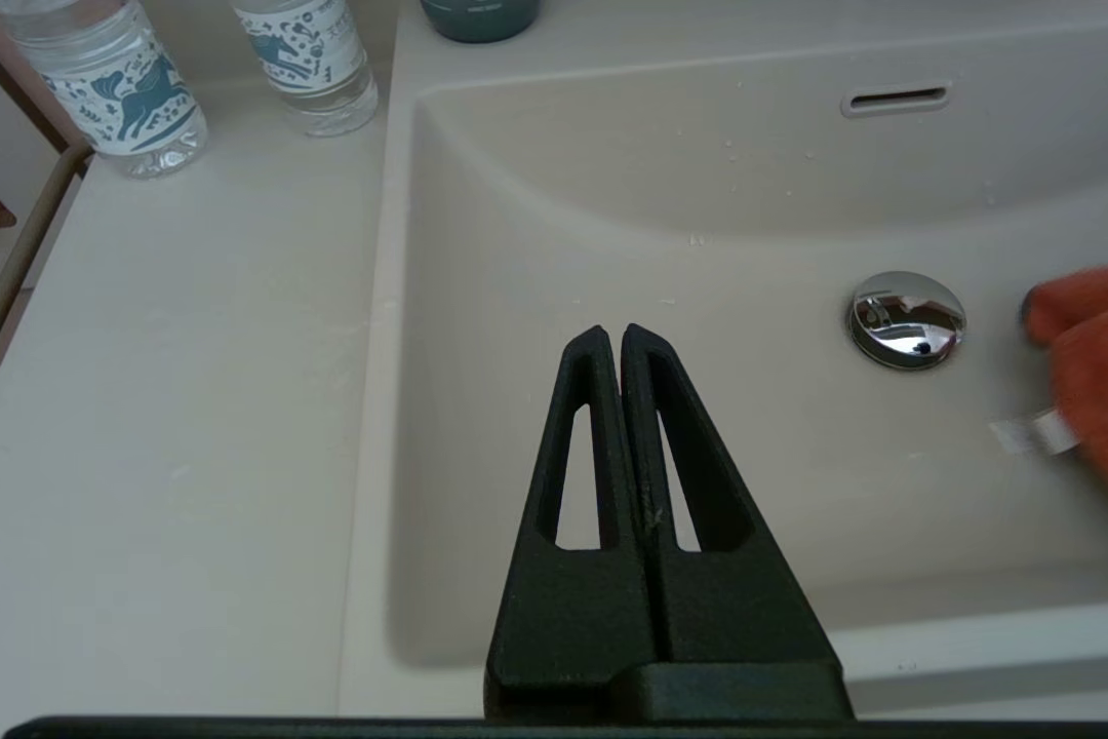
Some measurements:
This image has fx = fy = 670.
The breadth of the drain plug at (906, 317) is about 0.067 metres.
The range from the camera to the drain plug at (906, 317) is 0.410 metres.
